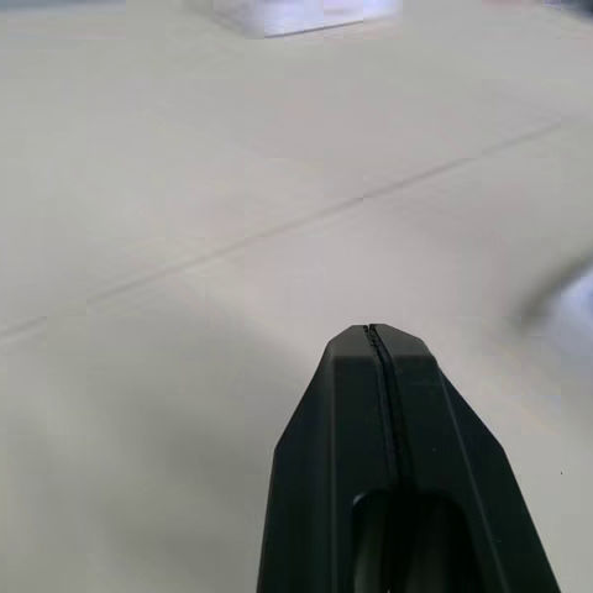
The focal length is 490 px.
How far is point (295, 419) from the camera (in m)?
0.069
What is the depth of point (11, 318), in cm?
17.7
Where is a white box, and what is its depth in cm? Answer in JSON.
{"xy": [258, 17], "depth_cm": 39.4}
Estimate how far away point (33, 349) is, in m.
0.169
